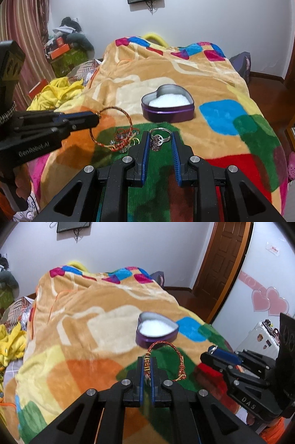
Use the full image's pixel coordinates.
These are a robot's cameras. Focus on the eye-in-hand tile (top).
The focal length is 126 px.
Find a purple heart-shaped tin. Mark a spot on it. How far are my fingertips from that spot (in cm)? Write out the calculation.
Where the fingertips would meet: pixel (158, 139), depth ≈ 12.9 cm
Purple heart-shaped tin: pixel (168, 107), depth ≈ 21.1 cm
Forward = object depth - fingertip depth = 21.1 - 12.9 = 8.2 cm
Right of the fingertips ≈ 1.7 cm
Down from the fingertips ≈ -3.0 cm
Distance = sqrt(forward^2 + right^2 + down^2) = sqrt(8.2^2 + 1.7^2 + (-3.0)^2) = 8.9 cm
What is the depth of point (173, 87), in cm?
28.2
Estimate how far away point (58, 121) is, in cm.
9.5
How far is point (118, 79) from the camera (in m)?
0.383
